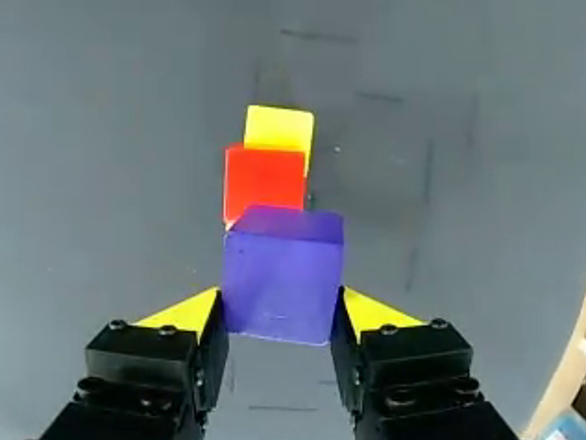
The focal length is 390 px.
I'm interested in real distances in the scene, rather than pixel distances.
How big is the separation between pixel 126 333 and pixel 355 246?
220 mm

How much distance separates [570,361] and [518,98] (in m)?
1.537

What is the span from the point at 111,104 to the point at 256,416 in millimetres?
283

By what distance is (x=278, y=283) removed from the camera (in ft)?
0.322

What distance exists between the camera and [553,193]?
28.7 cm

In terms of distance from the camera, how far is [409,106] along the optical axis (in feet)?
0.854

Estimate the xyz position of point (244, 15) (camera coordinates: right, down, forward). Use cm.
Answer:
(-3.3, -13.7, 23.6)

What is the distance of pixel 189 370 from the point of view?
7.4 cm

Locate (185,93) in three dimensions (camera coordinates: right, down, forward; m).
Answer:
(-0.073, -0.084, 0.247)

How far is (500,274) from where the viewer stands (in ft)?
0.988

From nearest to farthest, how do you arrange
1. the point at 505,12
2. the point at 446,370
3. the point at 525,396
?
the point at 446,370 < the point at 505,12 < the point at 525,396

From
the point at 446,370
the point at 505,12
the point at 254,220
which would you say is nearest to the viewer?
the point at 446,370

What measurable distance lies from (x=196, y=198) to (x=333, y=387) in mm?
194

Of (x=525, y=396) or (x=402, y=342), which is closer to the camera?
(x=402, y=342)

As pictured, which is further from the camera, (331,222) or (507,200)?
(507,200)

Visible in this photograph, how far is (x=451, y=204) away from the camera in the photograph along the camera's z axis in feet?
0.923

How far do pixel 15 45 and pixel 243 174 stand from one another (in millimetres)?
240

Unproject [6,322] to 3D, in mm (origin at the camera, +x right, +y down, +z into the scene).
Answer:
(-262, 109, 284)

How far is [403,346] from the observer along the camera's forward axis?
0.077 m

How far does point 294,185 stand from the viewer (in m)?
0.151

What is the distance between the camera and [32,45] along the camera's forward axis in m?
0.227

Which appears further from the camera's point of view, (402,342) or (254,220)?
(254,220)

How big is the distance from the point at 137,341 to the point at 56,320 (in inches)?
10.84
